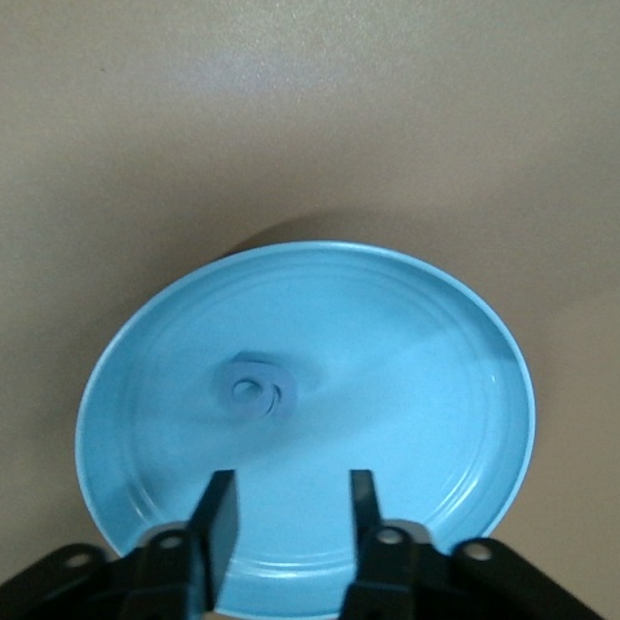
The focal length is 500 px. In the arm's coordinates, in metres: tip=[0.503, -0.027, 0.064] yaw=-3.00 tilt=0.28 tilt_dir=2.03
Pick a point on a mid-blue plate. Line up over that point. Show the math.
Mid-blue plate: pixel (478, 323)
Going straight down, the gripper lands at: (286, 393)
Error right in the image ≈ 0.081 m
Error up in the image ≈ 0.034 m
Image right, in the arm's axes = (cos(yaw), sin(yaw)) = (cos(-3.00), sin(-3.00)) = (-0.990, -0.141)
Image up, in the arm's axes = (-sin(yaw), cos(yaw)) = (0.141, -0.990)
Move = error right × image right + error up × image up = 0.081 × (-0.990, -0.141) + 0.034 × (0.141, -0.990) = (-0.075, -0.045) m
Target = tip + move = (0.503, -0.027) + (-0.075, -0.045) = (0.428, -0.072) m
Length of the move = √((-0.075)² + (-0.045)²) = 0.087 m
Lined up before the move (within 0.02 m)? 0.087 ≥ 0.02, so no
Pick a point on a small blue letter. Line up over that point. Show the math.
Small blue letter: pixel (256, 388)
Going straight down, the gripper lands at: (286, 393)
Error right in the image ≈ -0.014 m
Error up in the image ≈ 0.004 m
Image right, in the arm's axes = (cos(yaw), sin(yaw)) = (cos(-3.00), sin(-3.00)) = (-0.990, -0.141)
Image up, in the arm's axes = (-sin(yaw), cos(yaw)) = (0.141, -0.990)
Move = error right × image right + error up × image up = -0.014 × (-0.990, -0.141) + 0.004 × (0.141, -0.990) = (0.014, -0.002) m
Target = tip + move = (0.503, -0.027) + (0.014, -0.002) = (0.517, -0.029) m
Length of the move = √(0.014² + (-0.002)²) = 0.014 m
Lined up before the move (within 0.02 m)? 0.014 < 0.02, so yes
